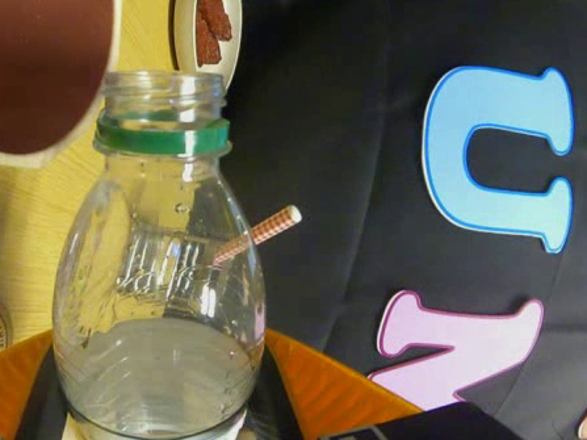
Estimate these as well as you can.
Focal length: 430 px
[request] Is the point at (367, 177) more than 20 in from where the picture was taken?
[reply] Yep
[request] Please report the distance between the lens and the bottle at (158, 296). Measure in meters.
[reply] 0.097
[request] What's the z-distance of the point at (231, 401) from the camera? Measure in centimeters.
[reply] 11.3
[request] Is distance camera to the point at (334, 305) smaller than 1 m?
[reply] Yep
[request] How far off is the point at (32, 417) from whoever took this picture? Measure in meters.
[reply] 0.083
